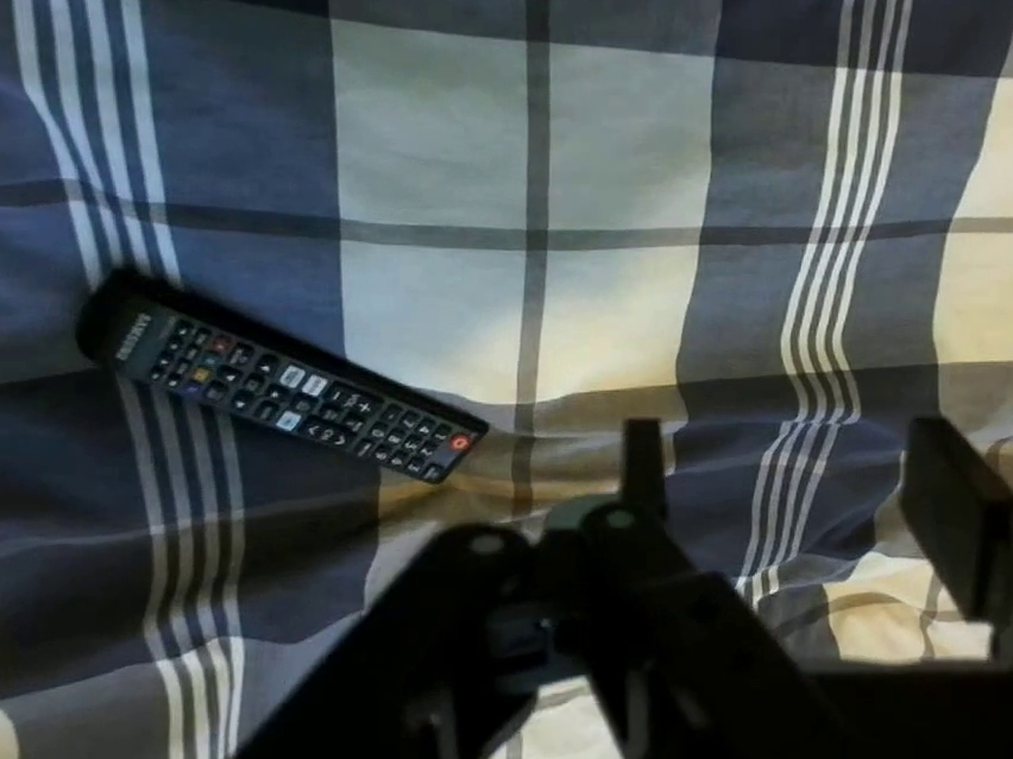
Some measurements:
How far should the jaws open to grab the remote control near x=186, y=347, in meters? 0.039 m
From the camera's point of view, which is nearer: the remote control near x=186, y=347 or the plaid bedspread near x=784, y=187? the remote control
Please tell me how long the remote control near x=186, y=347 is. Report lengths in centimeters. 16.3 cm
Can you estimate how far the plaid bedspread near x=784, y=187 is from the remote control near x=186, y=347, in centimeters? 26.6 cm
